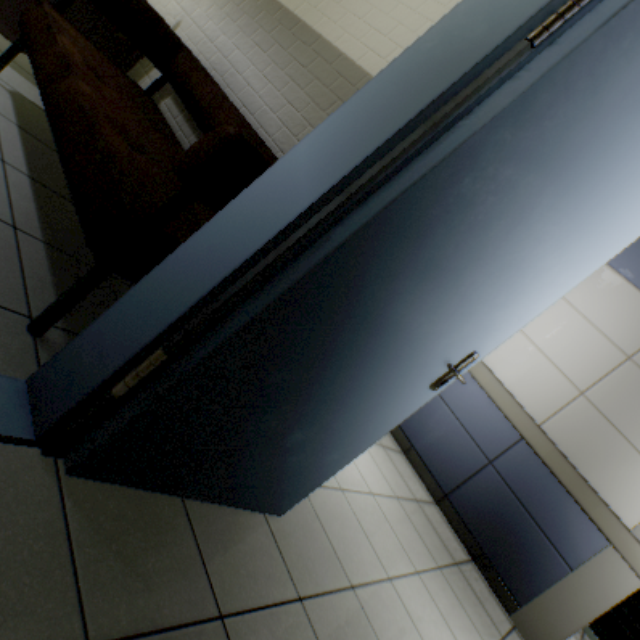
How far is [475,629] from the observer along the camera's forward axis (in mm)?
3568

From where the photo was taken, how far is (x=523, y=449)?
4774 millimetres

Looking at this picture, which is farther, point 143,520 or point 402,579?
point 402,579

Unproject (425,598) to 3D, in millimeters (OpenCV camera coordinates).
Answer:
(582, 1523, 3179)

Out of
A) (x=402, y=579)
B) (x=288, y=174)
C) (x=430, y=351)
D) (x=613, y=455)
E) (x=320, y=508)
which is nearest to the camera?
(x=288, y=174)

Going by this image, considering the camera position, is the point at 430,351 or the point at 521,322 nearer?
the point at 430,351

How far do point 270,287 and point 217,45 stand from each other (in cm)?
261

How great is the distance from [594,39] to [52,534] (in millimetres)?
1758

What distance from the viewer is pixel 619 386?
15.0 ft

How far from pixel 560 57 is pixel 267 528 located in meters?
1.94

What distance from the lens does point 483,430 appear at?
4.96 meters

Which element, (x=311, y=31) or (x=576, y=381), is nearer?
(x=311, y=31)

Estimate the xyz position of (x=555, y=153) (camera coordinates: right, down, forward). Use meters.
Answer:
(0.65, -0.47, 1.39)

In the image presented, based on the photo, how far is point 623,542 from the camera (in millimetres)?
4260

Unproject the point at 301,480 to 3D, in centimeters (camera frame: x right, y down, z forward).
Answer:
(-8, 60, 213)

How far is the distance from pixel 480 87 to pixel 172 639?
1597mm

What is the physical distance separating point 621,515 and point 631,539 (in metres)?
0.17

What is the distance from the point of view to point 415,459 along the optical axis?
5138 millimetres

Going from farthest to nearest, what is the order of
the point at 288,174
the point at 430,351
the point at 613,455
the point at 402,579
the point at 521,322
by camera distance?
1. the point at 613,455
2. the point at 402,579
3. the point at 521,322
4. the point at 430,351
5. the point at 288,174

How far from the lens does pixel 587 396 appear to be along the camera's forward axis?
467 centimetres

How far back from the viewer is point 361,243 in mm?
1294

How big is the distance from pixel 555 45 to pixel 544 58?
0.14ft

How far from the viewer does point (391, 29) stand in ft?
8.29
